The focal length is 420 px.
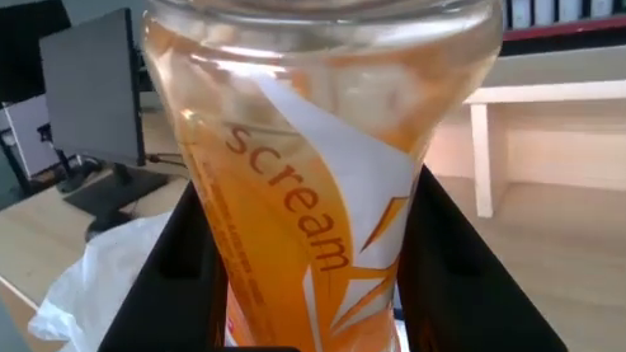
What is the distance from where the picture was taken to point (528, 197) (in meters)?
0.568

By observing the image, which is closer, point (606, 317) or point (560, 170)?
point (606, 317)

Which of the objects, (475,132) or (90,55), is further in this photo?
(90,55)

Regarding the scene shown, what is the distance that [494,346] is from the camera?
0.068m

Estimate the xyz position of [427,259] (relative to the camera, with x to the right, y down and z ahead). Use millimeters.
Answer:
(23, 17, 86)

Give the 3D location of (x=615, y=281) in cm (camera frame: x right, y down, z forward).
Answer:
(28.8, 10.1, 42.1)

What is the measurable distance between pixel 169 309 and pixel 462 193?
0.595 metres

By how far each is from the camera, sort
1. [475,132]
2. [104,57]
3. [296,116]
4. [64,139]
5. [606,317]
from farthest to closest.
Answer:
[64,139]
[104,57]
[475,132]
[606,317]
[296,116]

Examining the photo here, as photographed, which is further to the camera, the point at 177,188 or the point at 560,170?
the point at 177,188

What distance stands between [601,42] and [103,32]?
177.4 cm

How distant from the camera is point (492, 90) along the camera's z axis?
0.496 meters

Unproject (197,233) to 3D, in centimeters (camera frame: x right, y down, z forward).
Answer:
(-2.6, 1.3, 9.1)

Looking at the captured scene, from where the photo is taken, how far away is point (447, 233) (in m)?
0.094

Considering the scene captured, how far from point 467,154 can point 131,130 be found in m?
0.568

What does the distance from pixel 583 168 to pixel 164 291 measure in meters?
0.603

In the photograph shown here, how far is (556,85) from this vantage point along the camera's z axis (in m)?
0.459

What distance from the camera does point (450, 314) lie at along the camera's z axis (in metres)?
0.074

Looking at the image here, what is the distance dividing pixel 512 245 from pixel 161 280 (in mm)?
496

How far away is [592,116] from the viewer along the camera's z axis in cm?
51.6

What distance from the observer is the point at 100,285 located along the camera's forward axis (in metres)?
0.482

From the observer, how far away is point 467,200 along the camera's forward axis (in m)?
0.596

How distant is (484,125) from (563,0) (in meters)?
1.476

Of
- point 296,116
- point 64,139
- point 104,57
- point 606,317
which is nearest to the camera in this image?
point 296,116
